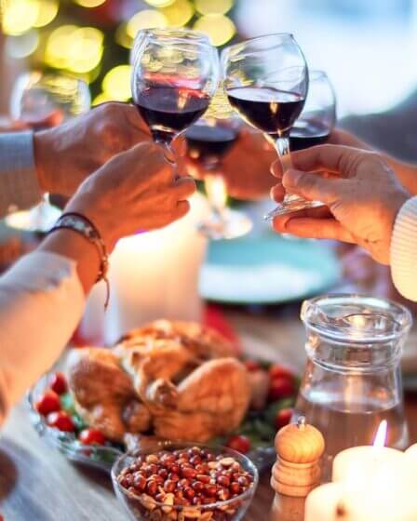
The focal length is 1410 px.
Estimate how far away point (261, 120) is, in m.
1.683
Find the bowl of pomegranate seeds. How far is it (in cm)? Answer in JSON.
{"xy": [184, 482], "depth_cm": 159.3}
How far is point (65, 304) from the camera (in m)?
1.469
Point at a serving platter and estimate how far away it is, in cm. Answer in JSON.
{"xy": [113, 450], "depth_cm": 175.7}
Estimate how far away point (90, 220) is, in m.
1.529
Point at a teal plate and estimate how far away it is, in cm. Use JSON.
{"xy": [268, 270], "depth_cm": 259.5}
